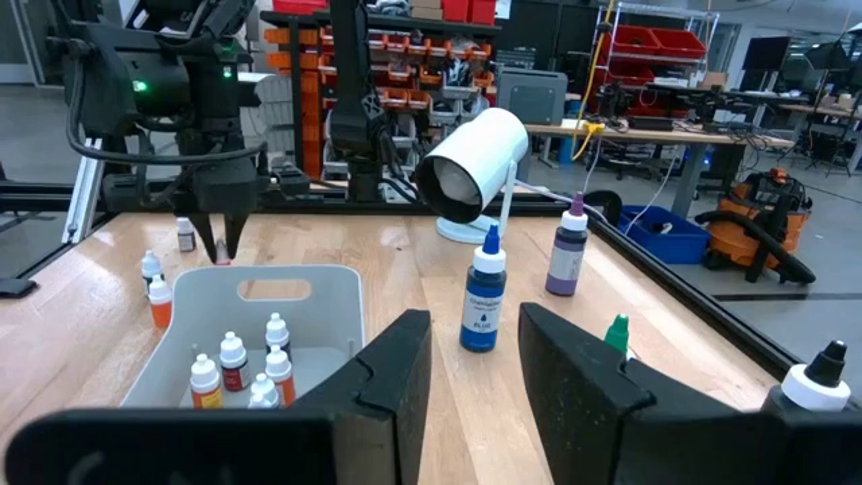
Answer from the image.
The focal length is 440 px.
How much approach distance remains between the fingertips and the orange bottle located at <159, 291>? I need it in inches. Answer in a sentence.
The along-axis distance from the fingertips to the orange bottle located at <159, 291> works out to 9.4 in.
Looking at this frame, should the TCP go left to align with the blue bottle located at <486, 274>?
Nope
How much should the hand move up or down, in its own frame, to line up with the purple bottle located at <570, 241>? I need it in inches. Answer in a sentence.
The up/down offset of the purple bottle located at <570, 241> from the tool axis, in the end effector's frame, is 4.0 in down.
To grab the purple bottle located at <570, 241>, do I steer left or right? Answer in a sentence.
Relative to the end effector, the purple bottle located at <570, 241> falls on the right.
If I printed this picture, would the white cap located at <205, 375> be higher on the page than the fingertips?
Nope.
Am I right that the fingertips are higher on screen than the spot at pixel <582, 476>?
Yep.
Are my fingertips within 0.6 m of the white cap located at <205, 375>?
Yep
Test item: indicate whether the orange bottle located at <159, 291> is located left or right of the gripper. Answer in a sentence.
To center on the orange bottle located at <159, 291>, the arm must translate left.
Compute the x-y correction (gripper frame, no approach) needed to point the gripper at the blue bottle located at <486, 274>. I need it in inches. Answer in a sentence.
The alignment correction needed for the blue bottle located at <486, 274> in the gripper's frame is 1.3 in right and 3.6 in down.
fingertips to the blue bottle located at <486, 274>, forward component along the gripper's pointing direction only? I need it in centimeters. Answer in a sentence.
Moving straight along its axis, the tool tip reaches the level of the blue bottle located at <486, 274> after 22.8 cm.
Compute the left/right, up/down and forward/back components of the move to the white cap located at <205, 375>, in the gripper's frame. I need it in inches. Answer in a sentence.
The fingertips will meet the white cap located at <205, 375> after a gripper-frame move of 6.4 in left, 5.0 in down and 5.6 in forward.
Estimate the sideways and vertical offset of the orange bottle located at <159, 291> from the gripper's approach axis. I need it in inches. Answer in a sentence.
To center the orange bottle located at <159, 291> on the tool axis, the gripper moves 9.7 in left and 4.5 in down.
